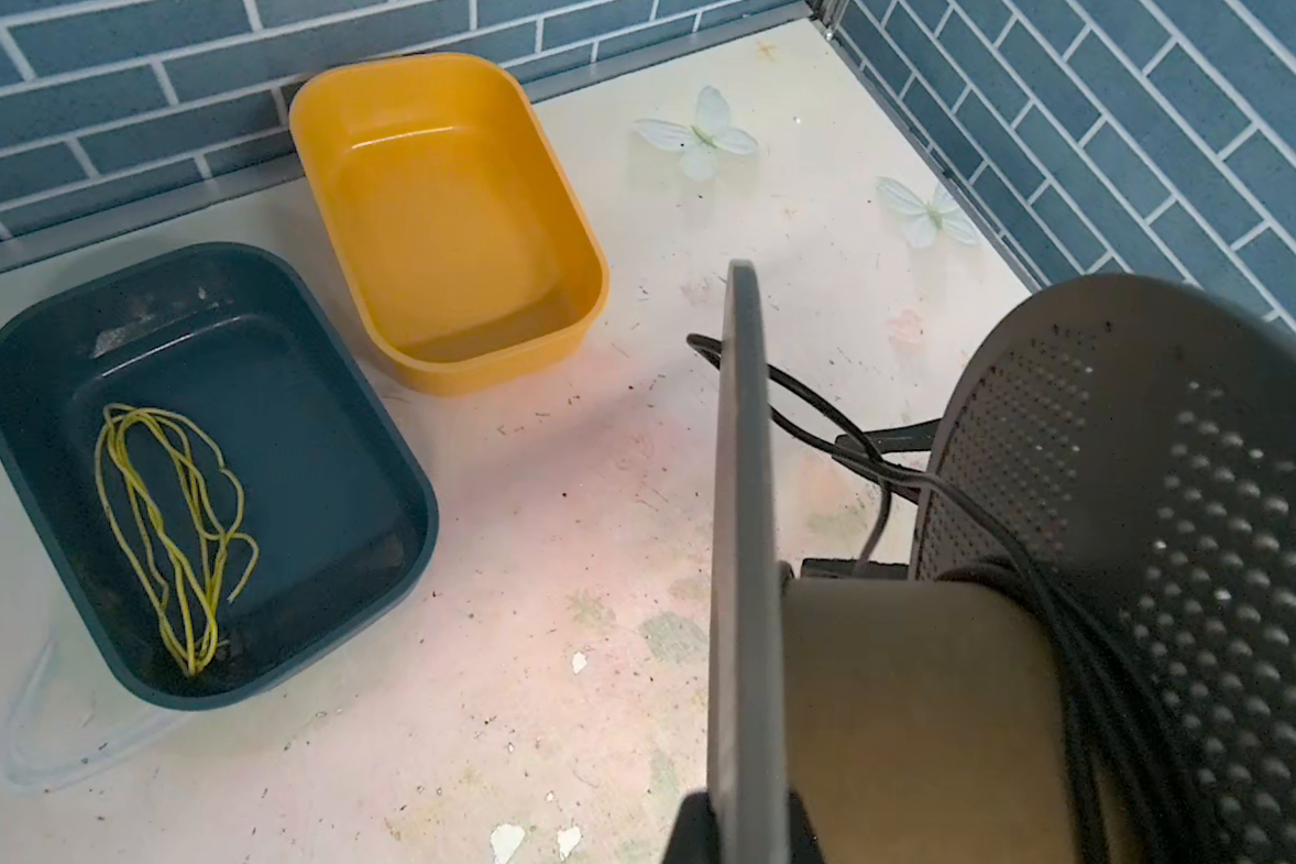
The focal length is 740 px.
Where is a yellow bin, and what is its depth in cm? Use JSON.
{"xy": [473, 266], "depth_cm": 56.9}
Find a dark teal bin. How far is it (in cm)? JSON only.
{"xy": [202, 330], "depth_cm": 48.8}
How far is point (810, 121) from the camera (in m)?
0.745
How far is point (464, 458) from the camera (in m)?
0.512
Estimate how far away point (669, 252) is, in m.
0.630
